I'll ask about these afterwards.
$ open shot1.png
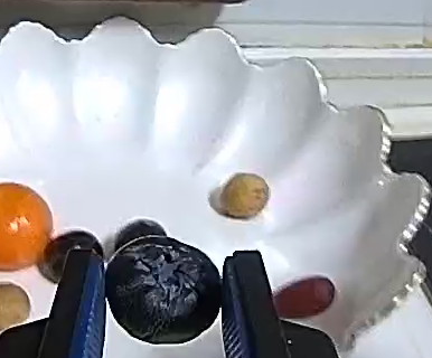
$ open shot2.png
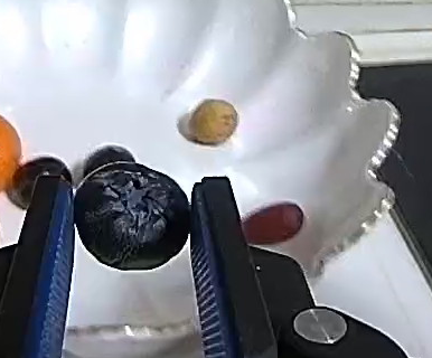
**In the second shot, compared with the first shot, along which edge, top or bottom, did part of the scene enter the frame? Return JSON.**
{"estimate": "bottom"}

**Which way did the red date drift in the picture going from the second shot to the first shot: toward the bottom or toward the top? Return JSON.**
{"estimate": "toward the bottom"}

